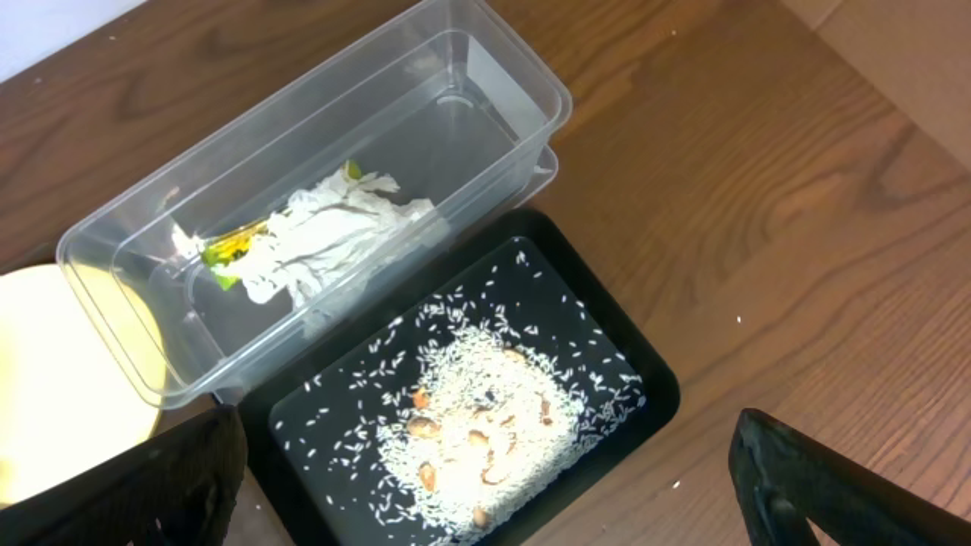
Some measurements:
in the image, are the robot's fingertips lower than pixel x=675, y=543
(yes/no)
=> No.
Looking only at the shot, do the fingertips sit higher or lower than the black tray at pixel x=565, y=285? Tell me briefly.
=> In the shot, the fingertips appear lower than the black tray at pixel x=565, y=285.
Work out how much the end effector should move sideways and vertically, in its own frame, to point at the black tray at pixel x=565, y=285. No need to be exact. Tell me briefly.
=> Go 7 centimeters right and 11 centimeters down.
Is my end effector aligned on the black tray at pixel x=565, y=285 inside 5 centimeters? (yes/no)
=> no
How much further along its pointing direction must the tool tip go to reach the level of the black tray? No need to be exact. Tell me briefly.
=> 29 centimeters from the fingertips.
